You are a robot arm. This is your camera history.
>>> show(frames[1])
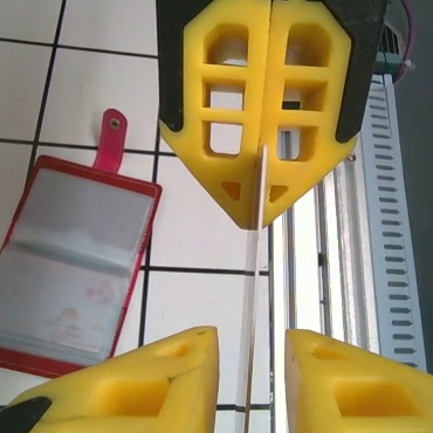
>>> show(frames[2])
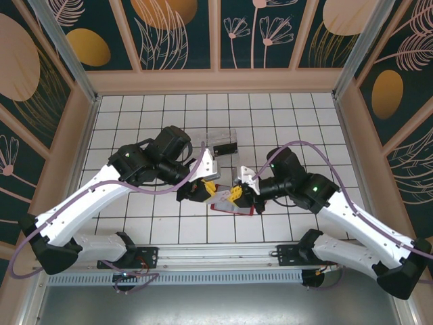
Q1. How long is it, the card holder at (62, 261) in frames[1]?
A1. About 19.0 cm

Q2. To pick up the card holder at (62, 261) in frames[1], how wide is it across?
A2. About 10.5 cm

